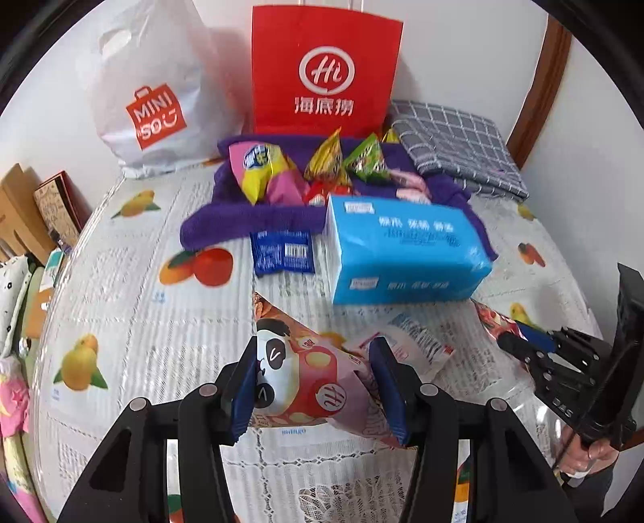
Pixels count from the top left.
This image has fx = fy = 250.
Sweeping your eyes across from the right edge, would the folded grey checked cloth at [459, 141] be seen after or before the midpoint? Before
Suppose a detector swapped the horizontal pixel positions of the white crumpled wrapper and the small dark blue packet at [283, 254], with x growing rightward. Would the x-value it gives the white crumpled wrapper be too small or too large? Too small
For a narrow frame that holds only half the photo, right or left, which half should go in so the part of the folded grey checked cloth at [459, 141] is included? Right
